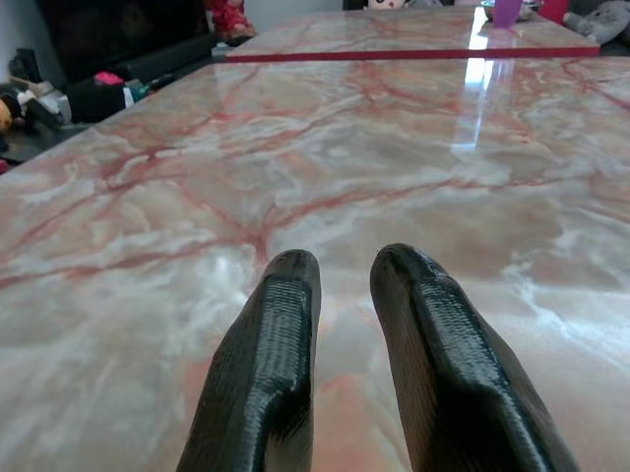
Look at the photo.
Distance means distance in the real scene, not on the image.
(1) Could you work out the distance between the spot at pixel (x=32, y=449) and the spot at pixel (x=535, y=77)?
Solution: 0.765 m
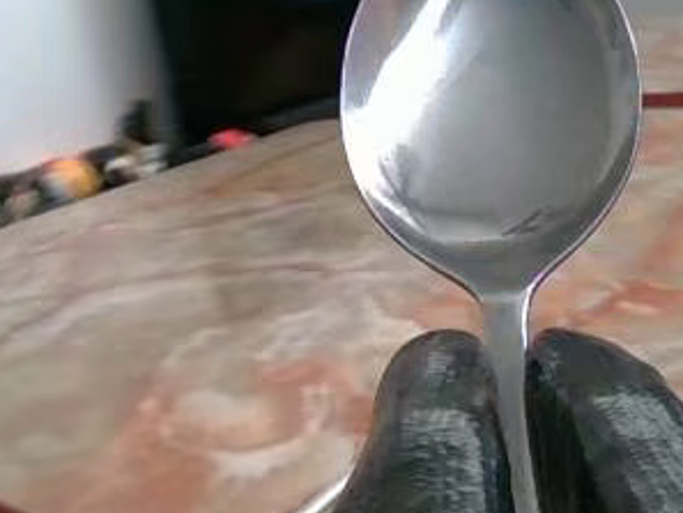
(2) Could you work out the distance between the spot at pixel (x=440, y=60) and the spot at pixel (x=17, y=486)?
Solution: 0.384 m
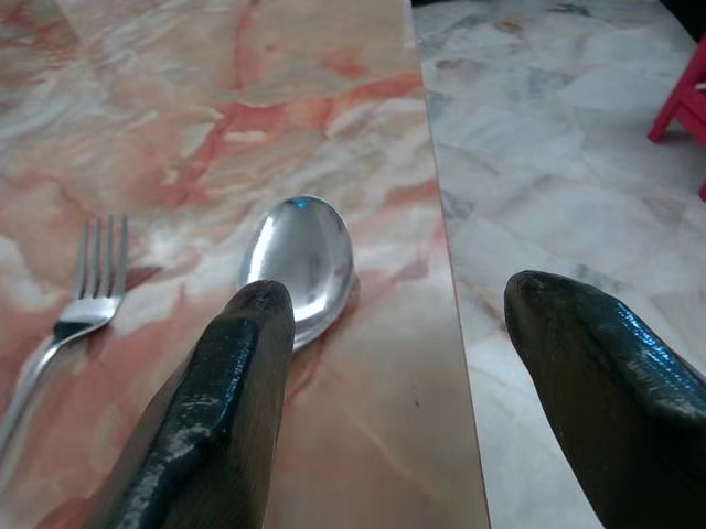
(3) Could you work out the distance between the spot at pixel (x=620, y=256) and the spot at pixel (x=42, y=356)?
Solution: 1.109 m
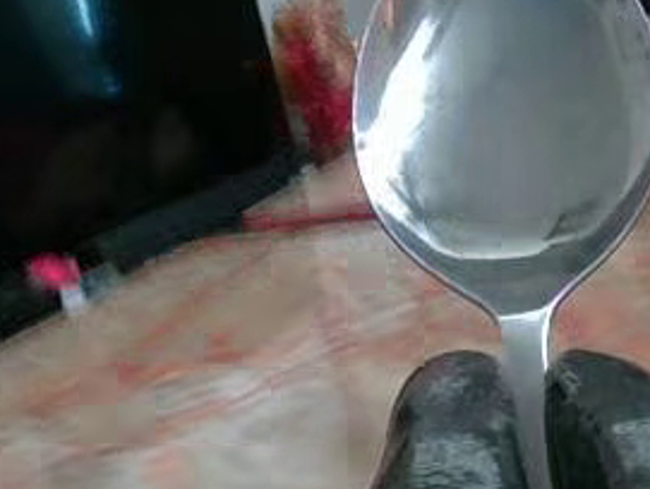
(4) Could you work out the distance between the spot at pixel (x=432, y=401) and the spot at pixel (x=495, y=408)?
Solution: 0.006 m
